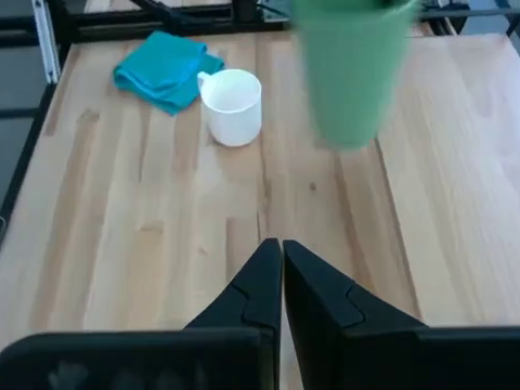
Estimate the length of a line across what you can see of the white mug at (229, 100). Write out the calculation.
Physical size: about 11.2 cm
Edge pixels: (229, 69), (229, 145)
Apparent size = 145 - 69 = 76 px
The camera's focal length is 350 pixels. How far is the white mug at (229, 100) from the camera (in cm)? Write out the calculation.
Distance from the camera = focal length * physical size / apparent size = 350 * 11.2 / 76 = 51.6 cm
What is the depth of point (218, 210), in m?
0.508
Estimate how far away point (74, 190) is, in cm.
53.4
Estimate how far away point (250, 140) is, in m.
0.558
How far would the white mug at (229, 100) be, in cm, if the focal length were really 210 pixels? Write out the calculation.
Distance from the camera = focal length * physical size / apparent size = 210 * 11.2 / 76 = 30.9 cm
